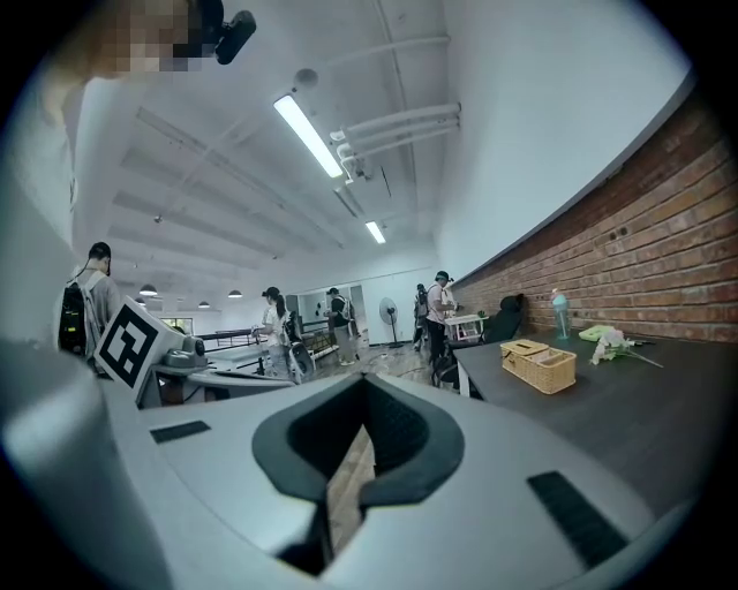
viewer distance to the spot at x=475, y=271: 2.32 meters.
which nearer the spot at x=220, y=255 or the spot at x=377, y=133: The spot at x=377, y=133.
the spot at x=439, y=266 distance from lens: 5.04 meters.
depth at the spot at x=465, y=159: 1.52 meters.
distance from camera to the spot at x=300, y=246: 5.32 meters.
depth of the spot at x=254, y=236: 4.30 meters.
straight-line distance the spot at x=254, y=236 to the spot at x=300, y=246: 1.45 meters.
